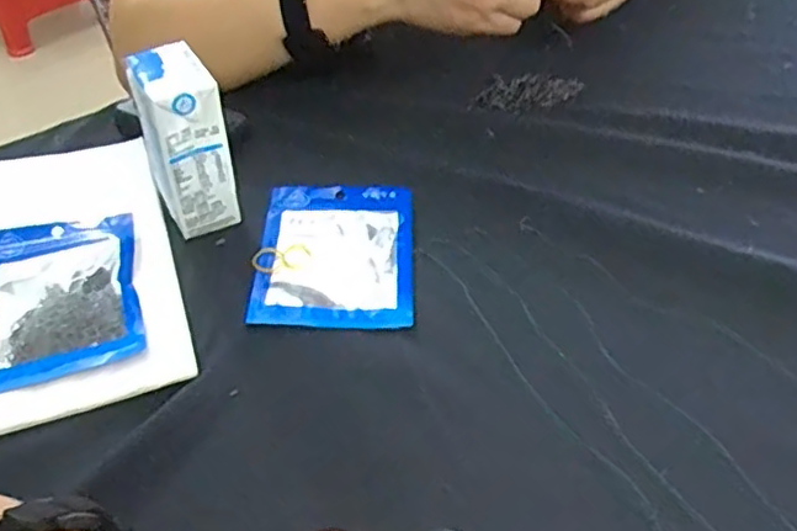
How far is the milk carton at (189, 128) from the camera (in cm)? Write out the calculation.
Opposite edges: (163, 45), (211, 233)
Physical size ≈ 12.9 cm
Apparent size = √((211 − 163)² + (233 − 45)²) = 194 px
Focal length ≈ 740 px
Distance = focal length × physical size / apparent size = 740 × 12.9 / 194 = 49.2 cm
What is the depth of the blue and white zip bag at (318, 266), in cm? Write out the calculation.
Opposite edges: (251, 260), (413, 259)
Physical size ≈ 10.5 cm
Apparent size = √((413 − 251)² + (260 − 259)²) = 162 px
Distance = focal length × physical size / apparent size = 740 × 10.5 / 162 = 48.0 cm
